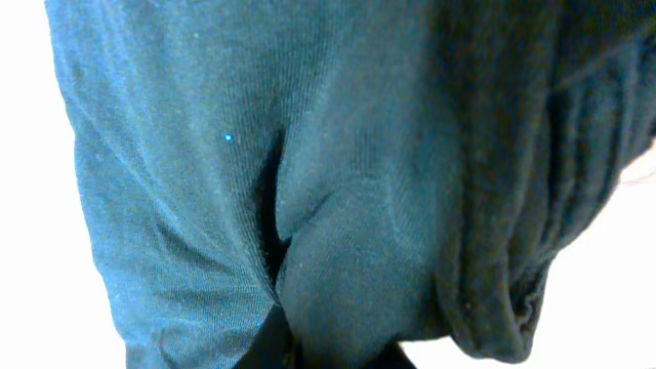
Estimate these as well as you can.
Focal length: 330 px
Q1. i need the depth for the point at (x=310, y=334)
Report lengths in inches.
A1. 2.6

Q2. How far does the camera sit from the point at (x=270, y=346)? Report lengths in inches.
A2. 2.4

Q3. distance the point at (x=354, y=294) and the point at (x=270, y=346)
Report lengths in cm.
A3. 2.1

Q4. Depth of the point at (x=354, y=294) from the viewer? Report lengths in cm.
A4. 7.1

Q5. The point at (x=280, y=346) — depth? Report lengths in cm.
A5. 6.0

